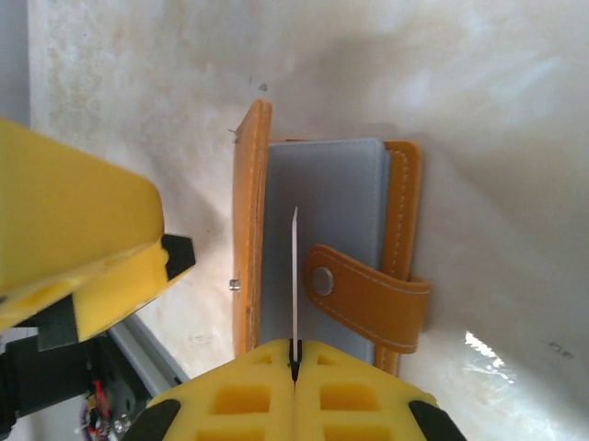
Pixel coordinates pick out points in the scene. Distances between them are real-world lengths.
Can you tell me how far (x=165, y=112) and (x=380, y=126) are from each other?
148 mm

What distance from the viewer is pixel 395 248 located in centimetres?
11.3

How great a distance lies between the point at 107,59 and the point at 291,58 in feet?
0.649

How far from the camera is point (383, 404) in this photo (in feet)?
0.204

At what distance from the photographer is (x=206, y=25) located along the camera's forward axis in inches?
7.09

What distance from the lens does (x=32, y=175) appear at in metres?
0.065

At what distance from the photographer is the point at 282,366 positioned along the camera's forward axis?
7.6cm

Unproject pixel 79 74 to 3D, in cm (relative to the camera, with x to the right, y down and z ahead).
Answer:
(-18.9, -13.2, 31.4)

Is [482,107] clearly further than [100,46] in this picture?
No

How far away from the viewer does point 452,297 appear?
10.7 cm

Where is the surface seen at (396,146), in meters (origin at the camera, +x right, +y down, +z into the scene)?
(0.031, -0.024, 0.111)

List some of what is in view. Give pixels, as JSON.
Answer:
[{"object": "thin credit card", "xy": [294, 276]}]

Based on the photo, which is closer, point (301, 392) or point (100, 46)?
point (301, 392)

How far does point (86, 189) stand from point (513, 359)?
0.114 m

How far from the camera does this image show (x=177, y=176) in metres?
0.213

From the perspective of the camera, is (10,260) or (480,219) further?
(480,219)

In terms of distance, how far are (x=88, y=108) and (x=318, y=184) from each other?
273 millimetres

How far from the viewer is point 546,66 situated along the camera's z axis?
87mm
